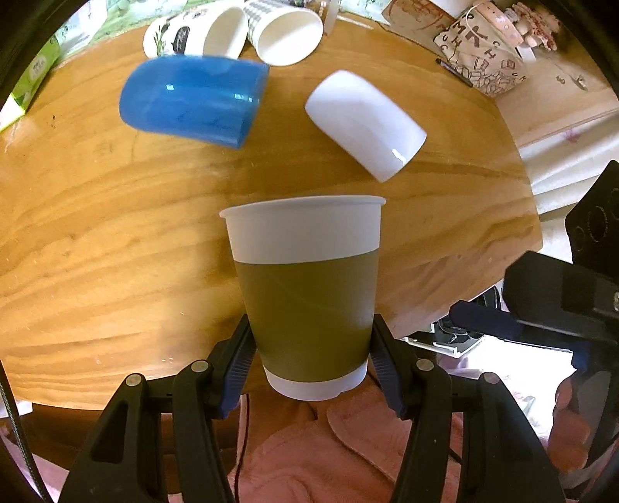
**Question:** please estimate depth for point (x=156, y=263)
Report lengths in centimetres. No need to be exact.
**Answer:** approx. 15 centimetres

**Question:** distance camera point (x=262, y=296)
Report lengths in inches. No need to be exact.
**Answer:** approx. 3 inches

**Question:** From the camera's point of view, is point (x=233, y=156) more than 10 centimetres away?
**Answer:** yes

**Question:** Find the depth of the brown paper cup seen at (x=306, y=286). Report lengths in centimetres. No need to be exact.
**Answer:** approx. 8 centimetres

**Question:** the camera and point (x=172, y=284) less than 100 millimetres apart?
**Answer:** no

